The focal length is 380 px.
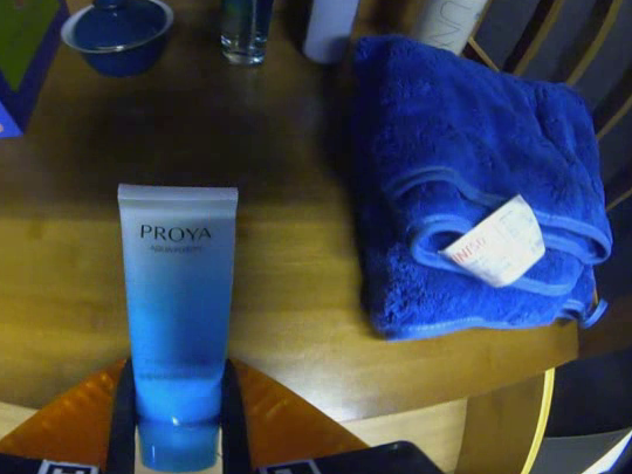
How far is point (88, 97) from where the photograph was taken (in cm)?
21.0

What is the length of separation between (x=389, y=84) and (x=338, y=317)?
0.426ft

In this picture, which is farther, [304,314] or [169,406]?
[304,314]

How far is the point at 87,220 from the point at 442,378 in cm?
22.2

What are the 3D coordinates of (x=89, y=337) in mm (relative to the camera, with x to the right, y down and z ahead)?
(-105, 59, 157)

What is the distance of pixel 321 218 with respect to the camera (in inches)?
8.42

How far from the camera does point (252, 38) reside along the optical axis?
8.80 inches

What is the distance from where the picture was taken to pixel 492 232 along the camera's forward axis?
0.491ft

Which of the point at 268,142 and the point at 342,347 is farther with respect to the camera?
the point at 268,142

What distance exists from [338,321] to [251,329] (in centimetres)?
4.5

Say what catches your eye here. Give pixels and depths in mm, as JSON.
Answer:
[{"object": "blue tube", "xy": [177, 306], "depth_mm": 106}, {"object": "small blue lidded bowl", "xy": [117, 31], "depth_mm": 177}, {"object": "folded blue towel", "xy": [471, 189], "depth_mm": 152}]

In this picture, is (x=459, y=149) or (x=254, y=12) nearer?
(x=459, y=149)

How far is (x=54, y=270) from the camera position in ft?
0.539

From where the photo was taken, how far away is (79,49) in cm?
17.6

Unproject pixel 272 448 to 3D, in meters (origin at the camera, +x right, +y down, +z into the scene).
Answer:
(-0.006, 0.060, 0.082)

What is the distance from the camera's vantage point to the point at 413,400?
0.185 metres

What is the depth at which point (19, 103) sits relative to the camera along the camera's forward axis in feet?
0.581

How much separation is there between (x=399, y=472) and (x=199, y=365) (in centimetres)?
7.6
